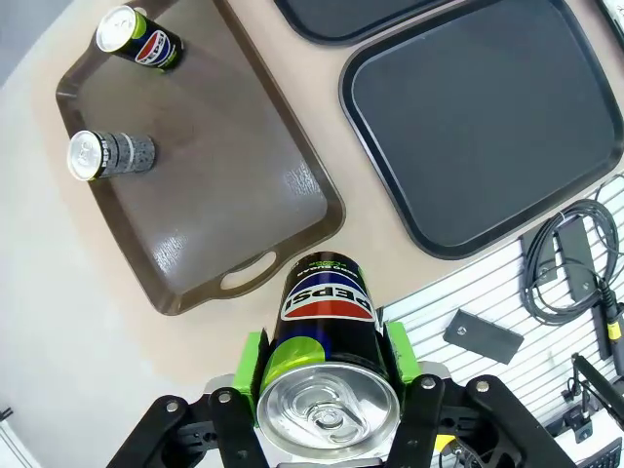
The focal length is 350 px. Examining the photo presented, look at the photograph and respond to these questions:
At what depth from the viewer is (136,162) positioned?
1.178 feet

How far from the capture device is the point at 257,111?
38.1 centimetres

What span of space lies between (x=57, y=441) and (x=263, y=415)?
0.94 metres

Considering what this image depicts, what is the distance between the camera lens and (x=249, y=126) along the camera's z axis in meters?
0.39

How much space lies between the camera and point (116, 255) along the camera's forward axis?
453 mm

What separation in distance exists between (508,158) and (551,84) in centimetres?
11.9

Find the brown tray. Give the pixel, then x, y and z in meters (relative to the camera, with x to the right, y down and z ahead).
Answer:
(204,195), at (-0.141, -0.069, 0.413)

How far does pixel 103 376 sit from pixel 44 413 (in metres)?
0.33

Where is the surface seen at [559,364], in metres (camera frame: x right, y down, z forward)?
(0.498, 0.233, 0.585)

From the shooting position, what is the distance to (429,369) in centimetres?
10.8

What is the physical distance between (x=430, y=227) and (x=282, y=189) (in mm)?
178

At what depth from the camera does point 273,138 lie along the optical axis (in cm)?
38.8

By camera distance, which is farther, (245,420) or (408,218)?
(408,218)

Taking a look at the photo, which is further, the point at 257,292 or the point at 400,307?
the point at 400,307

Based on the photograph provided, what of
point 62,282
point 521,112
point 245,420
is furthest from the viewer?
point 62,282

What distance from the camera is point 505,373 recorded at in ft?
1.96

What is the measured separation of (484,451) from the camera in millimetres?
86

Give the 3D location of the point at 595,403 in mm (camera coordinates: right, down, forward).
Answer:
(631, 346, 572)
